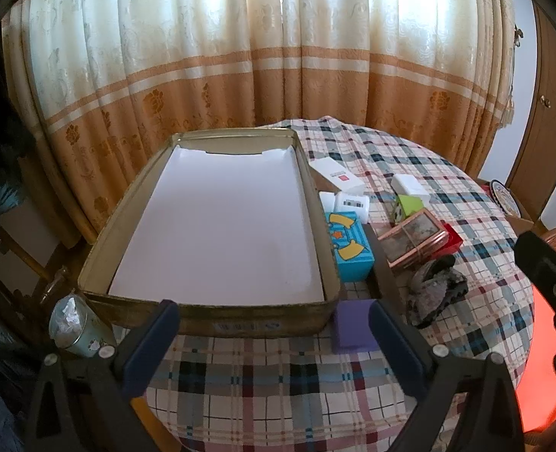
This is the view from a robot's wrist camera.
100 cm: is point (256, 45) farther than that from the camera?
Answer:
Nope
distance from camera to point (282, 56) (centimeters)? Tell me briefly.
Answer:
Somewhere near 50.2 cm.
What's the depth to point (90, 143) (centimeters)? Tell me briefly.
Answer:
It's about 63.5 cm away.
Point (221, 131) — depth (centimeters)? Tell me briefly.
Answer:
It's roughly 33.4 cm from the lens.
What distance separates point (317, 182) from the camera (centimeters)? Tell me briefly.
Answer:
29.8 cm or so.
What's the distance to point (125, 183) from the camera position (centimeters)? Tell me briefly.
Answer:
About 78.6 cm.
